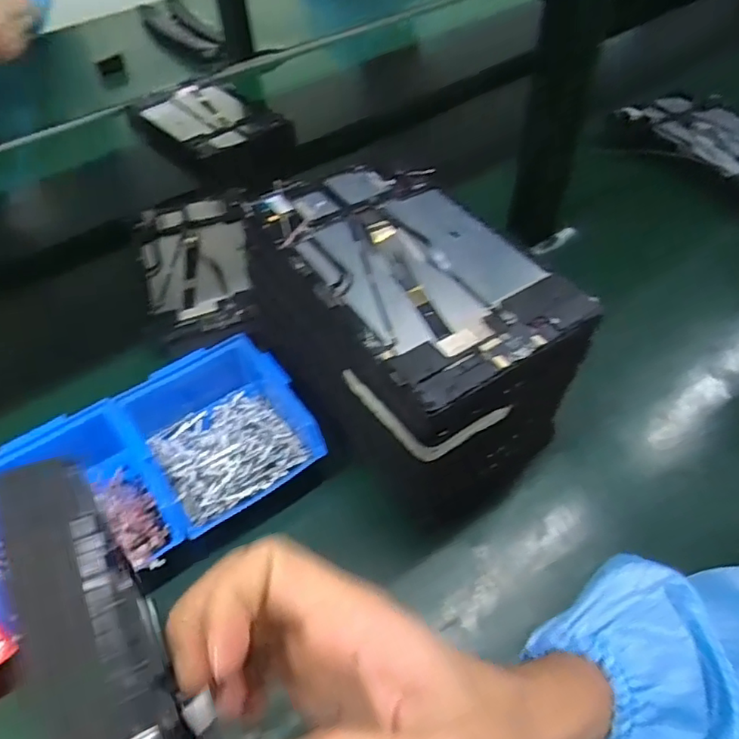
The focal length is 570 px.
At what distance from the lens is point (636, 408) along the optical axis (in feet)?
3.371

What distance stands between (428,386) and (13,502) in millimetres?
211

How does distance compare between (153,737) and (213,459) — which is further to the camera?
(213,459)

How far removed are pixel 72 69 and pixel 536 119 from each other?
1014 millimetres

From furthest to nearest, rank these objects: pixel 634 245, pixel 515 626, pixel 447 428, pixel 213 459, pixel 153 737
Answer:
1. pixel 634 245
2. pixel 213 459
3. pixel 515 626
4. pixel 447 428
5. pixel 153 737

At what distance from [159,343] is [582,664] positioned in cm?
48.9

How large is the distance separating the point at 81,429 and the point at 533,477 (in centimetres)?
37.4

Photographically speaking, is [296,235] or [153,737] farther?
[296,235]

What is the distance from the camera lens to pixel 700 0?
3.785 ft

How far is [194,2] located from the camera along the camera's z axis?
114.5 cm

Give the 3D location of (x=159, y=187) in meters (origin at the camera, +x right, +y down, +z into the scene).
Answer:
(-0.547, -0.474, 1.487)

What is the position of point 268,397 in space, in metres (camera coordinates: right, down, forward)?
(-0.092, 0.025, 0.519)

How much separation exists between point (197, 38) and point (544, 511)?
1058 mm

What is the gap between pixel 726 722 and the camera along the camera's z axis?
0.874ft

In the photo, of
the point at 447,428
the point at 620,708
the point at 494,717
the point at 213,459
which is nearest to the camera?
the point at 494,717

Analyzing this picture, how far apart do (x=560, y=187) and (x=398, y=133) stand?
432mm

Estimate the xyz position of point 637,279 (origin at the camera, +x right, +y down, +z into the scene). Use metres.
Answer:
(0.431, -0.145, 0.918)

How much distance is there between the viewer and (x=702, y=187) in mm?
745

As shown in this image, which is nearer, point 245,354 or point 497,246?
point 497,246

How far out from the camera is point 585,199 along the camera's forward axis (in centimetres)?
97.7

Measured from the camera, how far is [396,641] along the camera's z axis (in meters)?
0.188

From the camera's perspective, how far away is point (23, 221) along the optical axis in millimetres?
1520

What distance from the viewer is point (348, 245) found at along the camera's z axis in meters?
0.413
